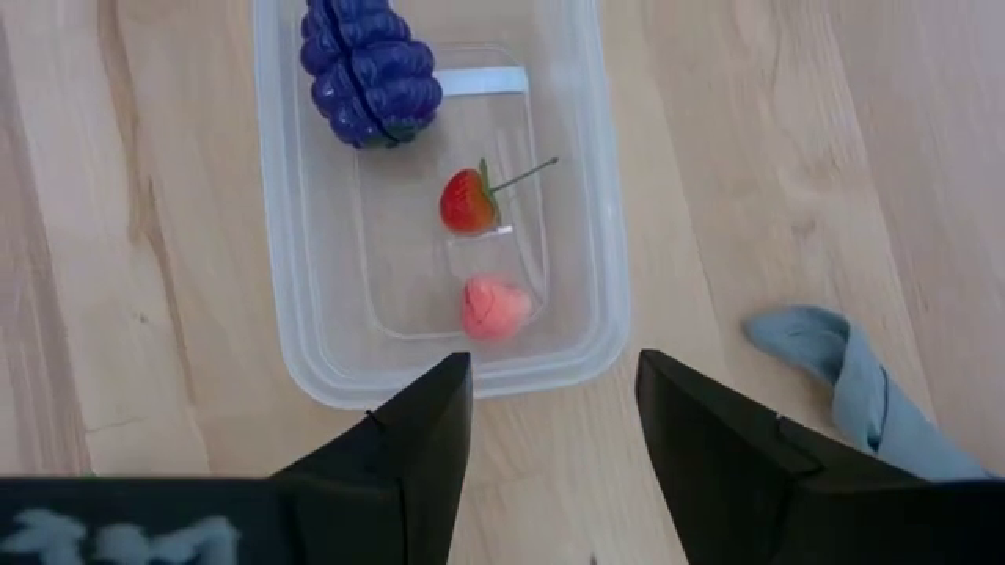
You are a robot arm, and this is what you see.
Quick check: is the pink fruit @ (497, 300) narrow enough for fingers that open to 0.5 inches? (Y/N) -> N
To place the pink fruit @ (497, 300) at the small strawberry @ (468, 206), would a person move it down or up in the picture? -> Up
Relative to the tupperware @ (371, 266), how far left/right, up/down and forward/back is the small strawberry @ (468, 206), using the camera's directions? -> 1.7 inches right, 0.9 inches up, 0.5 inches back
